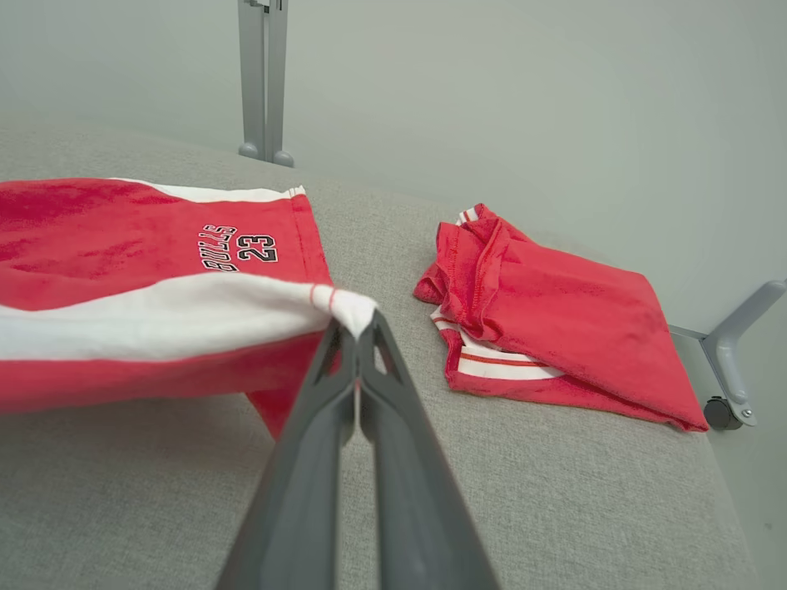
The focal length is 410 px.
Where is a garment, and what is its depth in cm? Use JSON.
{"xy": [551, 322], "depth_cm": 30.3}
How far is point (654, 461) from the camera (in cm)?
27.5
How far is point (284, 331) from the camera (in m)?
0.110
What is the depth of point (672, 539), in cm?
24.0
